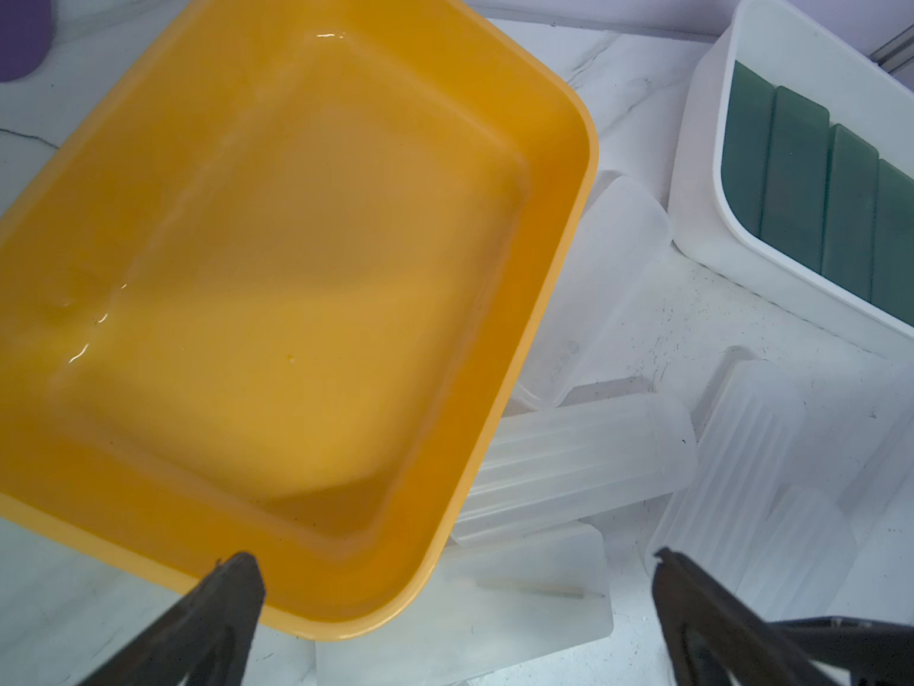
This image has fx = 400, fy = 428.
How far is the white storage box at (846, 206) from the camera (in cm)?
41.3
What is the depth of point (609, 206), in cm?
35.6
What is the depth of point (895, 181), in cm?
44.6
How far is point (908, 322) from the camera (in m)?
0.417
